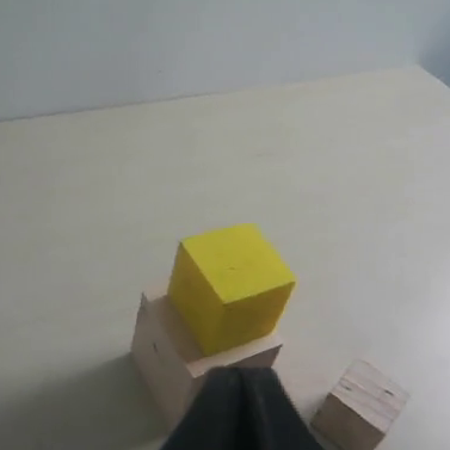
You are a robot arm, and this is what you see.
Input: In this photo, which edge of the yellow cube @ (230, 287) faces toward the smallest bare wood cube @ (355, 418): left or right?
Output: right
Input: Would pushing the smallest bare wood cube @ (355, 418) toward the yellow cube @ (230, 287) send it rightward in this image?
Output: no
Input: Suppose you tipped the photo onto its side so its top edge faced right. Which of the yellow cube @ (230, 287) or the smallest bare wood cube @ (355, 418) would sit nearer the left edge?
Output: the smallest bare wood cube
